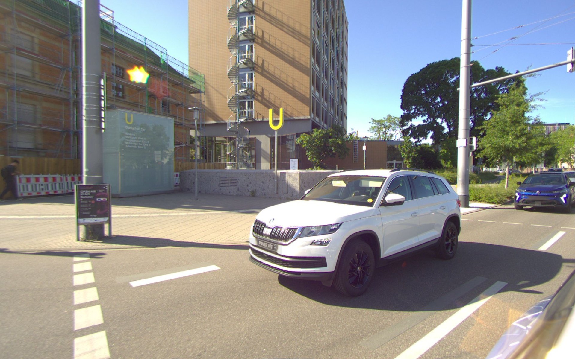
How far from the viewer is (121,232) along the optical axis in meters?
7.53

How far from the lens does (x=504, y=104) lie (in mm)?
19525

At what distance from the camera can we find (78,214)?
267 inches

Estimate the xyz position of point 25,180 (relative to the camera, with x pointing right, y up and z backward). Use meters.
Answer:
(-12.48, -0.20, -14.36)

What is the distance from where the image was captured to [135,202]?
500 inches

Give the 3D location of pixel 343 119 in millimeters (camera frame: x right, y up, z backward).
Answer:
(14050, 12786, -69818)

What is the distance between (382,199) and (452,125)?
48884 mm

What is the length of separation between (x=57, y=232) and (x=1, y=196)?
834 cm

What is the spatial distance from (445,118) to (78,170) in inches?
1878

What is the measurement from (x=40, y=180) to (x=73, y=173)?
2.03 metres

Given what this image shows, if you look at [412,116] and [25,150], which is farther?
[412,116]

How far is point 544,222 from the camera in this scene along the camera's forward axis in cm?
949

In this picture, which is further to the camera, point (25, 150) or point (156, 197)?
point (25, 150)

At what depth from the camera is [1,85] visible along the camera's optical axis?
1652cm

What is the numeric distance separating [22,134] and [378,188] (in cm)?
2232

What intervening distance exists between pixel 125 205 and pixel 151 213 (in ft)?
8.42

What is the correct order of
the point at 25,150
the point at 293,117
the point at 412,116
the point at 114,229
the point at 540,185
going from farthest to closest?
the point at 412,116, the point at 293,117, the point at 25,150, the point at 540,185, the point at 114,229

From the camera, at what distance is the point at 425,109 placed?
176 ft

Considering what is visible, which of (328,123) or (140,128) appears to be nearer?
(140,128)

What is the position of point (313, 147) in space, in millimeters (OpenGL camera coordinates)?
(3473, 3158, -34684)

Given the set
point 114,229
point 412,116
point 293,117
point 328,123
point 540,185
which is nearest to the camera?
point 114,229

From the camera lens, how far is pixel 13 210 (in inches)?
402

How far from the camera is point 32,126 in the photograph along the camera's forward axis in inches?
712
